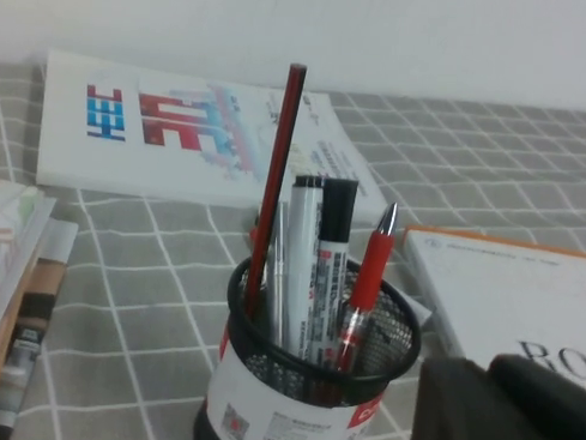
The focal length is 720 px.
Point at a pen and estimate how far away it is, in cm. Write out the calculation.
Location: (339, 196)
Edge pixels: (317, 363), (341, 180)
Size in pixels = √((341 − 317)² + (363 − 180)²) = 185 px
Actual size ≈ 8.0 cm
Depth = focal length × actual size / size in pixels = 720 × 8.0 / 185 = 31.1 cm
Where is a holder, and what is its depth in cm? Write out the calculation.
Location: (281, 423)
Edge pixels: (216, 369), (377, 408)
Size in pixels = √((377 − 216)² + (408 − 369)²) = 166 px
Actual size ≈ 7.4 cm
Depth = focal length × actual size / size in pixels = 720 × 7.4 / 166 = 32.1 cm
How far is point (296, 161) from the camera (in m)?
0.627
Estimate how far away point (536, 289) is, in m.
0.538
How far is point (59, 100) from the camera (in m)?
0.624
